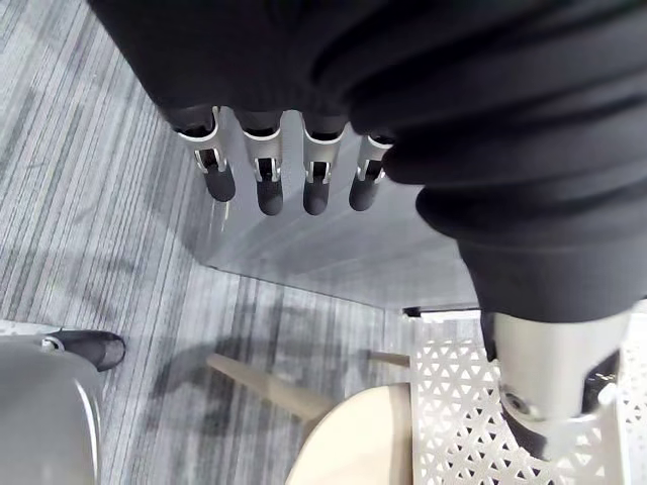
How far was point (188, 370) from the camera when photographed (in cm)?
55.5

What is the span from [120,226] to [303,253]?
342mm

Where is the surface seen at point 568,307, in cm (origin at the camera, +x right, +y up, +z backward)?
(4.7, -1.1, -6.1)

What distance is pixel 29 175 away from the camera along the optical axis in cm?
48.9

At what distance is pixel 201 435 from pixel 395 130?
0.651 metres

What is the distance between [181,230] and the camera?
1.916 ft

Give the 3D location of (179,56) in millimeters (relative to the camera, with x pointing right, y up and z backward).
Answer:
(-34, 43, -67)

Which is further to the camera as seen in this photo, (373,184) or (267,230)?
(267,230)

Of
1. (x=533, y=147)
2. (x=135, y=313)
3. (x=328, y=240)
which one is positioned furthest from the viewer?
(x=135, y=313)

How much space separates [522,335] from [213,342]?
0.598 m

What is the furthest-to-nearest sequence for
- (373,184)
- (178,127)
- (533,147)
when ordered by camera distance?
1. (373,184)
2. (178,127)
3. (533,147)

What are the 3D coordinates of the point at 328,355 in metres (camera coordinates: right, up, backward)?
(-0.010, -0.240, -0.707)

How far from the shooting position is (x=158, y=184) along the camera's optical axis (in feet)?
1.894

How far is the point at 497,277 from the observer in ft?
0.213

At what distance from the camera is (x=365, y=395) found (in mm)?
247

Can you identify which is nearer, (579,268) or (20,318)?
(579,268)

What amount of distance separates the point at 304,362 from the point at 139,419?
12.26 inches

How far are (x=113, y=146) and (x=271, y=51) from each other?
64.2 cm

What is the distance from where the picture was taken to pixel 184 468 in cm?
52.6

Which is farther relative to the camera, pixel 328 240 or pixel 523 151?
pixel 328 240

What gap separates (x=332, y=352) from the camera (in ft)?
2.340

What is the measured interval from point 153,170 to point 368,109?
634mm

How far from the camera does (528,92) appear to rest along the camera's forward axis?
4.1 centimetres
